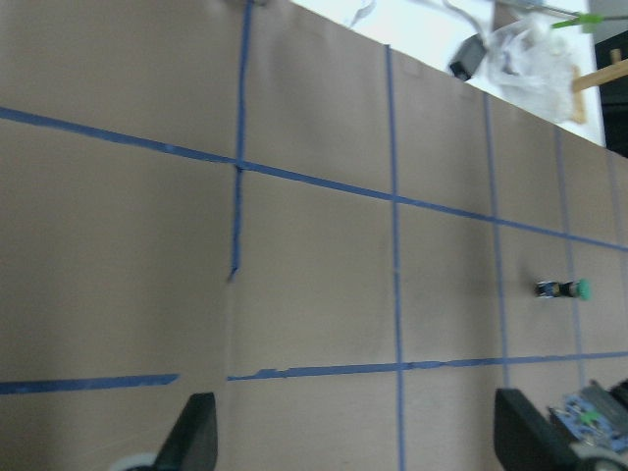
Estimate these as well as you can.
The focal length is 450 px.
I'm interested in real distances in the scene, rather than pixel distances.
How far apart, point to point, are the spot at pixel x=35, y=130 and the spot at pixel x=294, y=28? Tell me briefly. About 13.1 in, straight-line.
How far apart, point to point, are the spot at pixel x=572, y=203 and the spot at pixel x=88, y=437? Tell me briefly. About 37.3 in, straight-line.
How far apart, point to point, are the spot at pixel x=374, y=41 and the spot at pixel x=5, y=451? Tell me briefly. About 25.2 in, straight-line.
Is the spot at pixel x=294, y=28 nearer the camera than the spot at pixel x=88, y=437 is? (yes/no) No
